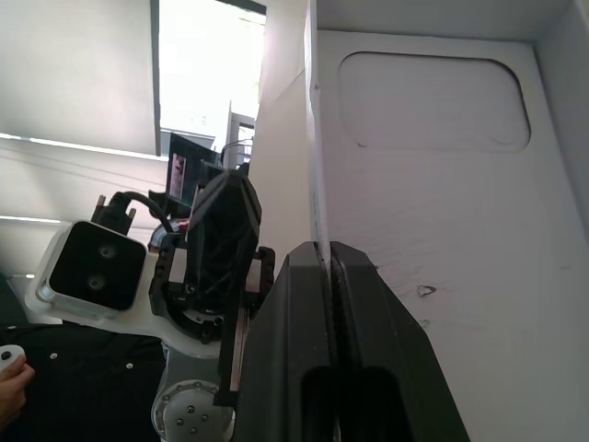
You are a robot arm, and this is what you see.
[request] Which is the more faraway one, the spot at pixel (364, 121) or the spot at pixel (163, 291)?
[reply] The spot at pixel (163, 291)
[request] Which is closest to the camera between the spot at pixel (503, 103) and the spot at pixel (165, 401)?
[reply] The spot at pixel (503, 103)
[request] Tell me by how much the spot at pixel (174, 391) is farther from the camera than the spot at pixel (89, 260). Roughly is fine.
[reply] 57 mm
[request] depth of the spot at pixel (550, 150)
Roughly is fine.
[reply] 163 mm
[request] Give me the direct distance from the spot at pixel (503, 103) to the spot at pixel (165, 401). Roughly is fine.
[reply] 258 mm
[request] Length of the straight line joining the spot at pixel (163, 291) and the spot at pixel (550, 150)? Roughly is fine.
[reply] 197 mm
